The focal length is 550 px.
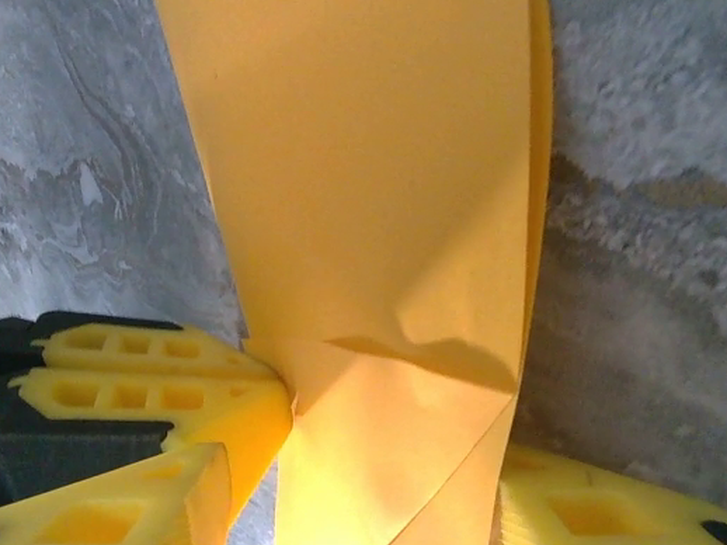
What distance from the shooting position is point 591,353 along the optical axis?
8.8 cm

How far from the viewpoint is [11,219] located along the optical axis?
31.9cm

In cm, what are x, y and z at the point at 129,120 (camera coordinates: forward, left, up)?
(17.8, 7.8, 5.1)

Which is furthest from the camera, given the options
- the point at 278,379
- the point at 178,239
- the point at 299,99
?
the point at 178,239

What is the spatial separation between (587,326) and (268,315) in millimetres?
84

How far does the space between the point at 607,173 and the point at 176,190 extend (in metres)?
0.129

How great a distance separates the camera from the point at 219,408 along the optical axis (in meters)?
0.127

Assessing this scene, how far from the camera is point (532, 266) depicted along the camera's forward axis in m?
0.090

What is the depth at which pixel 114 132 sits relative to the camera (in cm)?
18.9

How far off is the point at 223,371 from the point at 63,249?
165 mm

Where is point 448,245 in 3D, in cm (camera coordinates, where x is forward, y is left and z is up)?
(10.0, -1.5, 0.5)

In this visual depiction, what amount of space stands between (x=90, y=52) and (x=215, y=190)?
0.286 feet

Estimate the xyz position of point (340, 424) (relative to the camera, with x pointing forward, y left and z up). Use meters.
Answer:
(0.134, 0.006, -0.037)

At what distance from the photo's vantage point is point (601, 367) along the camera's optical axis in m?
0.087

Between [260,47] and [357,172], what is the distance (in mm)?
38

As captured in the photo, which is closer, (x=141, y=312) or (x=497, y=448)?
(x=497, y=448)

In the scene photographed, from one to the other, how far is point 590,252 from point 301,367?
0.265 feet

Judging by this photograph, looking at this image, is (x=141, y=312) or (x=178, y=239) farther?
(x=141, y=312)

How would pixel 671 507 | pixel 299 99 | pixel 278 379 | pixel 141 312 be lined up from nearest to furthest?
pixel 671 507 → pixel 299 99 → pixel 278 379 → pixel 141 312

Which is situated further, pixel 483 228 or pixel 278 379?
pixel 278 379

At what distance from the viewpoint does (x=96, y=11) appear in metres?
0.176

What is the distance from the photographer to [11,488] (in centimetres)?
10.8

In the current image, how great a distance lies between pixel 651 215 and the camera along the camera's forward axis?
0.250ft
